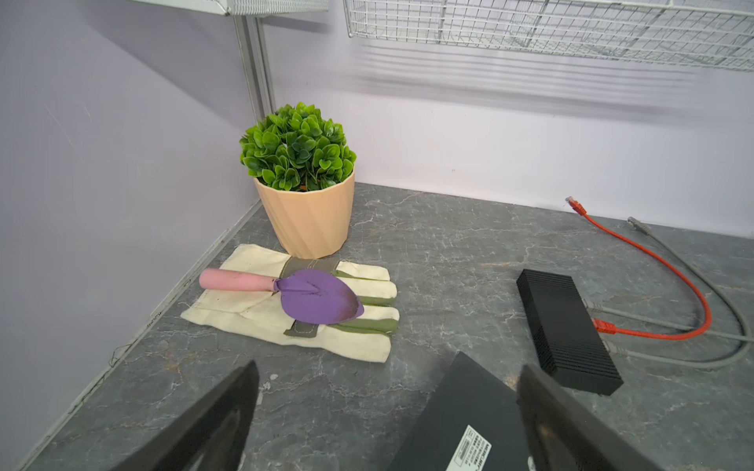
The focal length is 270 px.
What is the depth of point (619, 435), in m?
0.26
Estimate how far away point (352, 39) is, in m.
0.47
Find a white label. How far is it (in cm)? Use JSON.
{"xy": [472, 450], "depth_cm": 22.1}
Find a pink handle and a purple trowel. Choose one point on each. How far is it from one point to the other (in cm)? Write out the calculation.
Pink handle: at (226, 280), depth ≈ 33.5 cm
Purple trowel: at (318, 300), depth ≈ 32.0 cm
Gap in the image plane ≈ 12.2 cm
Depth gap = 33.5 − 32.0 = 1.5 cm
Straight-line distance = √(gap in the image plane² + depth gap²) = √(12.2² + 1.5²) = 12.3 cm
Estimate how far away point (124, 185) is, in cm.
31.5
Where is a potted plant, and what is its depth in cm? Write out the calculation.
Position in the image: (297, 156)
Opposite edges: (262, 201), (356, 156)
Apparent span = √((356 − 262)² + (201 − 156)²) = 104 px
True span ≈ 14.0 cm
Distance from the camera = focal length × true span / apparent span = 270 × 14.0 / 104 = 36.3 cm
